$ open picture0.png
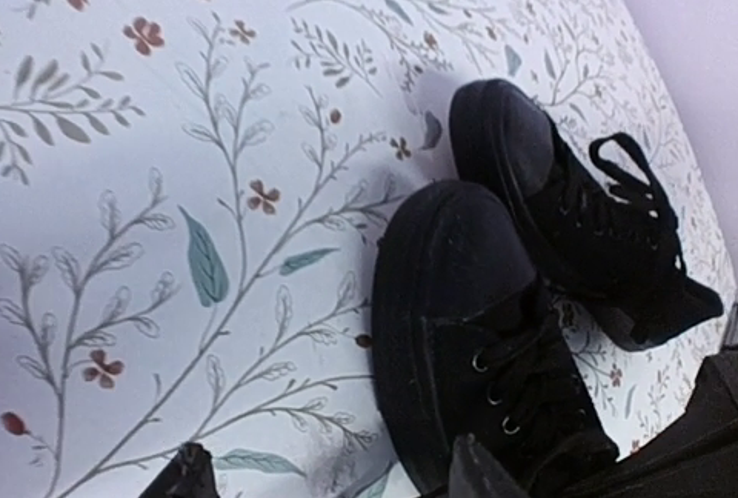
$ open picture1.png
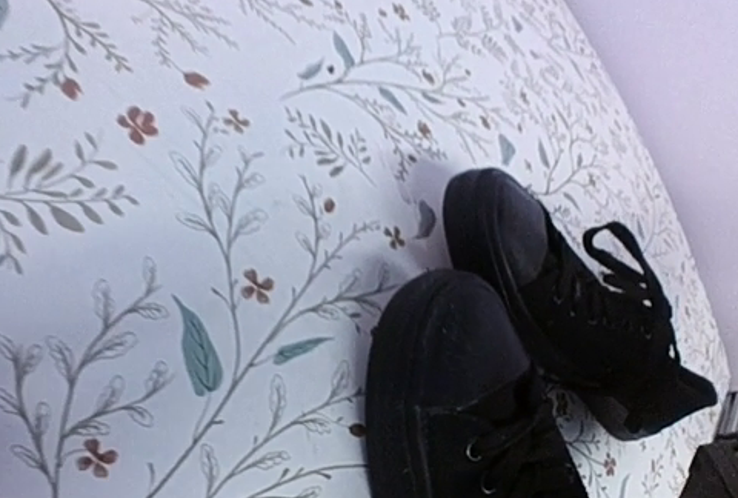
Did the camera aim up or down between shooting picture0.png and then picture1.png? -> up
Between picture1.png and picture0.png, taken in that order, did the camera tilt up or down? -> down
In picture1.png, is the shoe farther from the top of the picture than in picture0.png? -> yes
